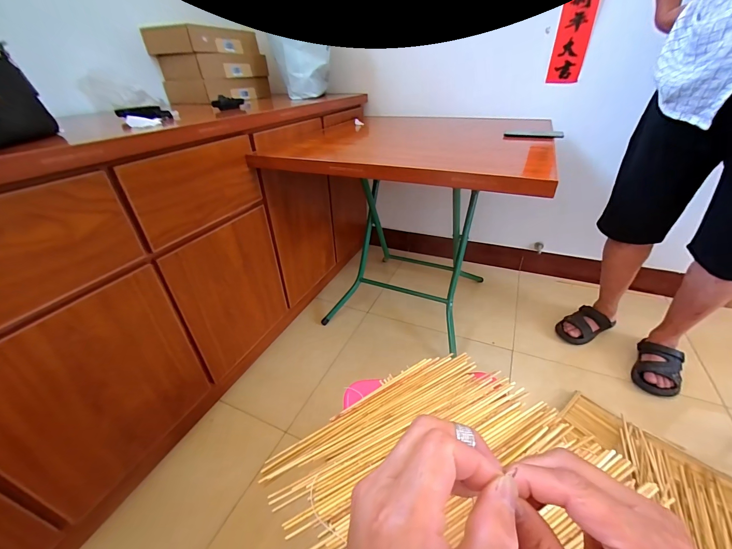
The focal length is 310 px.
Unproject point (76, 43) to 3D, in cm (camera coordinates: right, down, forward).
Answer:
(-94.5, -75.4, 100.9)

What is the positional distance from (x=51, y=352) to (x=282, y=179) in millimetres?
721

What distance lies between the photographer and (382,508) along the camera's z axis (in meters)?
0.137

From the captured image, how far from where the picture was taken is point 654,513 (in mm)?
150

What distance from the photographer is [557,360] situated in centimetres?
109.7

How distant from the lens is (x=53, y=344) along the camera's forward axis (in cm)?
56.0

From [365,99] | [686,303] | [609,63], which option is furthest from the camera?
[365,99]

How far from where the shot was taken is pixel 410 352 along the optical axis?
3.762 feet

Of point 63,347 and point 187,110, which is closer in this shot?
point 63,347

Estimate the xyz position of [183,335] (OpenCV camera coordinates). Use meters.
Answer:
(-0.480, 0.162, 0.812)

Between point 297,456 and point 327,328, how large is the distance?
833 mm

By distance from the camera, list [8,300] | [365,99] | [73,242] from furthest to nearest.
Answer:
1. [365,99]
2. [73,242]
3. [8,300]

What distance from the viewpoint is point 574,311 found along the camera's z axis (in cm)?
122.3

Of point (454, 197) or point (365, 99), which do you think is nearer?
point (454, 197)

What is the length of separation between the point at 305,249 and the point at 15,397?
855 millimetres

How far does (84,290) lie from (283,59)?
1.080 metres

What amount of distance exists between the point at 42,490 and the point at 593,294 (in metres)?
1.726

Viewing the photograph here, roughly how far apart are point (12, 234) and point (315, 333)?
0.871 metres

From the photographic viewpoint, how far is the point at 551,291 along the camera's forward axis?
4.458 feet

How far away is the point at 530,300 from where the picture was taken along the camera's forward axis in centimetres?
134.0

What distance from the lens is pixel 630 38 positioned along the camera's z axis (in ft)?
3.335

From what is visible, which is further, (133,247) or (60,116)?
(60,116)

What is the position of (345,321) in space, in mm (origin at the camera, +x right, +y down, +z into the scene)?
(-84, 198, 1291)
